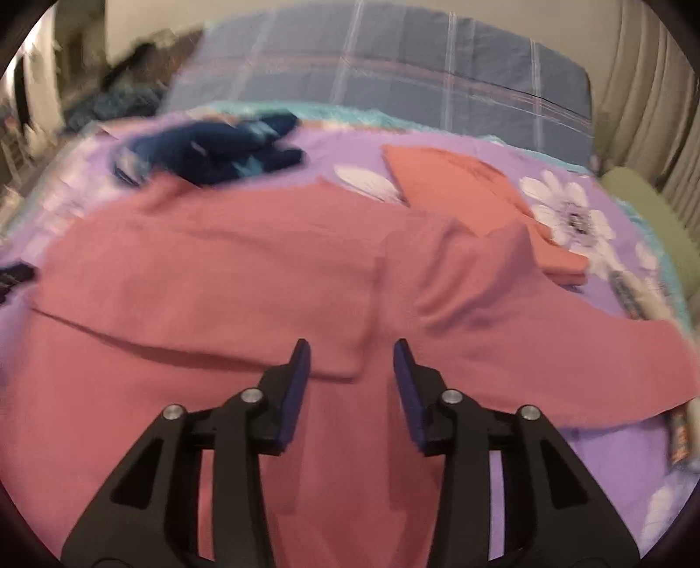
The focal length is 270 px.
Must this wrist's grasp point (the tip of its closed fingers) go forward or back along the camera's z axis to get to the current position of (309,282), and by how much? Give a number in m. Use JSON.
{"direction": "forward", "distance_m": 0.034}

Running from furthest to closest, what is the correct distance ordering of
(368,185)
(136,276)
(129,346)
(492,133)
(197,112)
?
(492,133) > (197,112) > (368,185) > (136,276) > (129,346)

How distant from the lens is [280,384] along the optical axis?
85 mm

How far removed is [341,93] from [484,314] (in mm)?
714

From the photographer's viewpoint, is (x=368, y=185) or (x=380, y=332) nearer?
(x=380, y=332)

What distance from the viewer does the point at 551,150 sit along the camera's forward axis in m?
0.594

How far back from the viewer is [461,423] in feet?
0.210

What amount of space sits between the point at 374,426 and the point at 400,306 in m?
0.068

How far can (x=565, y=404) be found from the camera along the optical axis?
106 mm

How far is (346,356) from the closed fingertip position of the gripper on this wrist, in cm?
0.6

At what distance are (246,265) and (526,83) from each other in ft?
3.197

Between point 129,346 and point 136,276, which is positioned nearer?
point 129,346

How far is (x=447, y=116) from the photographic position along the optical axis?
0.628 meters

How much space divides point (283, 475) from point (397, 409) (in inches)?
2.46

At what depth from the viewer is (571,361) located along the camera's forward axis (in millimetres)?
128

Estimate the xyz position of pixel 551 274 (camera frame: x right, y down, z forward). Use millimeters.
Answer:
(182, -3, 195)

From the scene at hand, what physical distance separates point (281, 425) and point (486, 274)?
143 mm

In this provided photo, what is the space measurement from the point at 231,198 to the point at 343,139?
28.9cm

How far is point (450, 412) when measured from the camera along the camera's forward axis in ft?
0.229

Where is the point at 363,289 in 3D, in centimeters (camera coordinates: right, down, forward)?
(0.8, 0.7, 15.9)

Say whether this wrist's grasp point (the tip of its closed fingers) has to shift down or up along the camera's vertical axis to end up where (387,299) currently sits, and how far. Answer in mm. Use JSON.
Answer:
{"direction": "up", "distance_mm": 24}

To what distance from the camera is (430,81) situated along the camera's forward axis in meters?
0.604

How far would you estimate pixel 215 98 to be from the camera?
60.1cm

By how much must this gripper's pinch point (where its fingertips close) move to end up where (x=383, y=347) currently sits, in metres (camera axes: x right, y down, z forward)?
(0.016, -0.001, 0.006)

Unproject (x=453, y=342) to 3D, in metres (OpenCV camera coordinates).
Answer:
(0.055, 0.035, 0.135)

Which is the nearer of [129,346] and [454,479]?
[454,479]

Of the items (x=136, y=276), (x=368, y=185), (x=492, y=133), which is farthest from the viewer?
(x=492, y=133)
